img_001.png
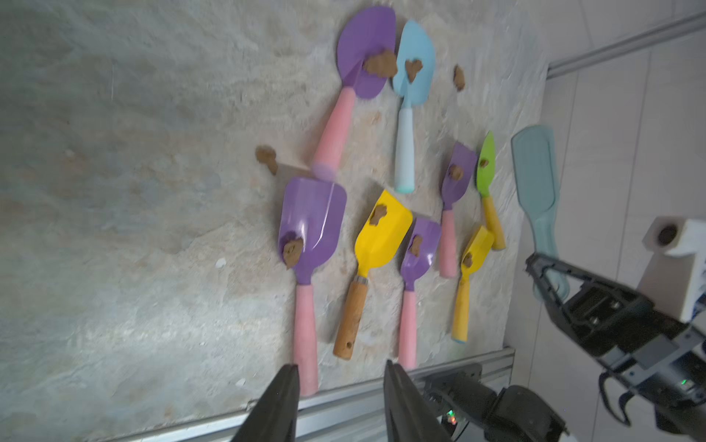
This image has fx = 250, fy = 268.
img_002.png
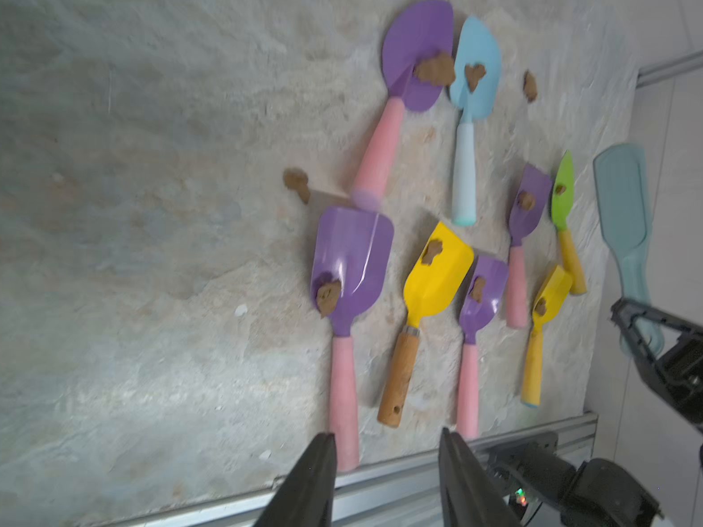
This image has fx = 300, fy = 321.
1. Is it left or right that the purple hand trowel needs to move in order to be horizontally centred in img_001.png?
left
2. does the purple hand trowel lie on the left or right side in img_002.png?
right
